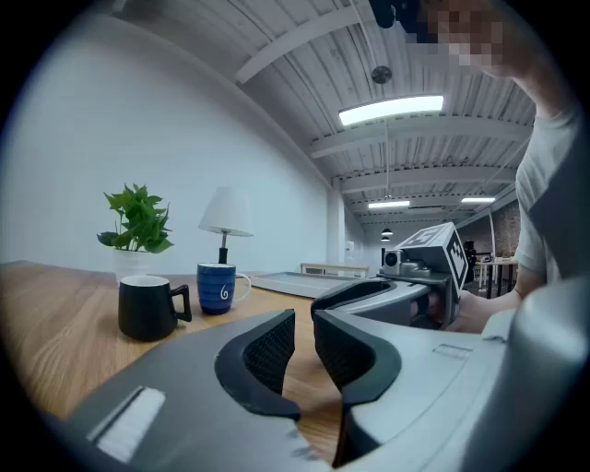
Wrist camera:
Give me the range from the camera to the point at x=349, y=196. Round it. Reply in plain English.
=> The depth of the point at x=349, y=196 is 13 feet.
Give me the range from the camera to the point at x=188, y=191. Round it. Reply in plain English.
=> The depth of the point at x=188, y=191 is 3 feet.
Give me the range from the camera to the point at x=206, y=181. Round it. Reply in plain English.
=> The depth of the point at x=206, y=181 is 3 feet.
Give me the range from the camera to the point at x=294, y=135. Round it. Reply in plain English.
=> The depth of the point at x=294, y=135 is 6 feet.
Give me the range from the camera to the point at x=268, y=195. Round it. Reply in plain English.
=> The depth of the point at x=268, y=195 is 5 feet.
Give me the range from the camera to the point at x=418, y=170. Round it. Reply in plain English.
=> The depth of the point at x=418, y=170 is 8 feet.
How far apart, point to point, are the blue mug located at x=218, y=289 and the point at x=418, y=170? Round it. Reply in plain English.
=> The estimated distance from the point at x=418, y=170 to the blue mug located at x=218, y=289 is 13 feet.
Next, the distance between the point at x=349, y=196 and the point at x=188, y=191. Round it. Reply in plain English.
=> The real-world distance between the point at x=349, y=196 and the point at x=188, y=191 is approximately 13 feet.
